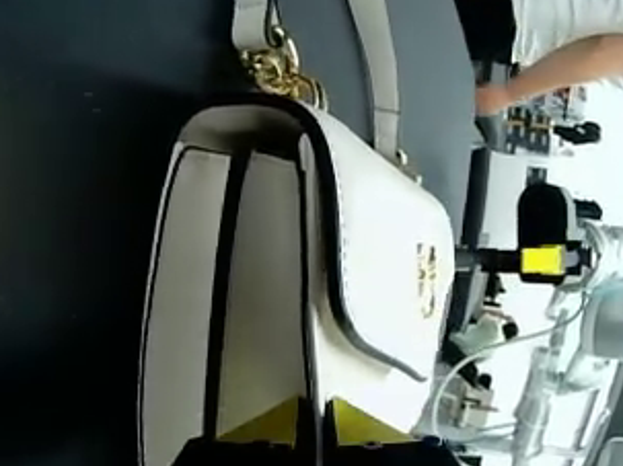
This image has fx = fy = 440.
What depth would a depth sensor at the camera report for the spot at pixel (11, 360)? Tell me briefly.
Maybe 3.2 inches.

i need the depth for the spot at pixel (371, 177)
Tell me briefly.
It's roughly 5.3 inches from the lens.

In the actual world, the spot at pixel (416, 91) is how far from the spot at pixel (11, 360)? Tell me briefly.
That's roughly 15.0 inches.

